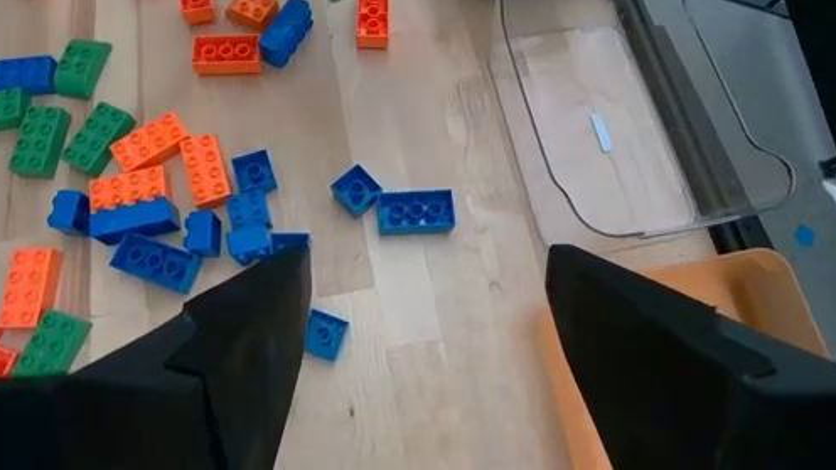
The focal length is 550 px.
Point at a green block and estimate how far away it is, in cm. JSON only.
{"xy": [49, 352], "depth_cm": 41.7}
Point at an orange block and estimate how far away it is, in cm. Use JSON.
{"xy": [37, 260], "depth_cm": 44.1}
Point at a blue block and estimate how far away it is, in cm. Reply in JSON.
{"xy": [157, 261], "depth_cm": 44.7}
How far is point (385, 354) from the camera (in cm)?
43.9
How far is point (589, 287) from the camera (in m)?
0.089
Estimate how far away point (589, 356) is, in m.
0.090
